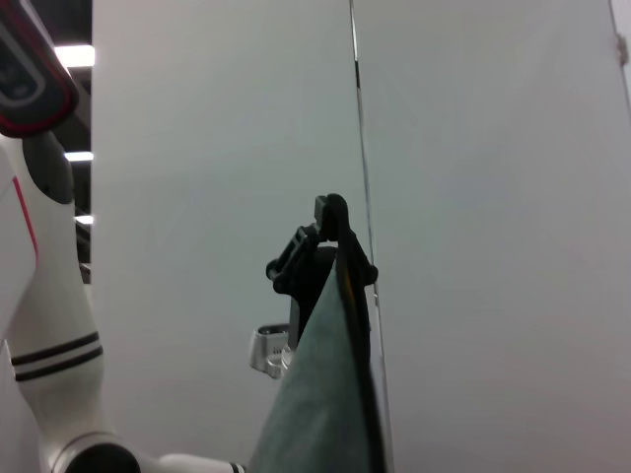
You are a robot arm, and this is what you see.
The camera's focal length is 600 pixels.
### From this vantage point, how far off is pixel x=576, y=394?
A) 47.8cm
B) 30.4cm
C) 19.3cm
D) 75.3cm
D

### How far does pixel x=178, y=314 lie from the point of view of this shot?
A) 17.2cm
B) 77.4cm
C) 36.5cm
B

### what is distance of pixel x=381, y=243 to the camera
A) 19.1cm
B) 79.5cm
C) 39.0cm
B

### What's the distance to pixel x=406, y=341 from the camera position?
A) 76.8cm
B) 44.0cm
A

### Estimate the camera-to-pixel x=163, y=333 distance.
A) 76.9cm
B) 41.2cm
A

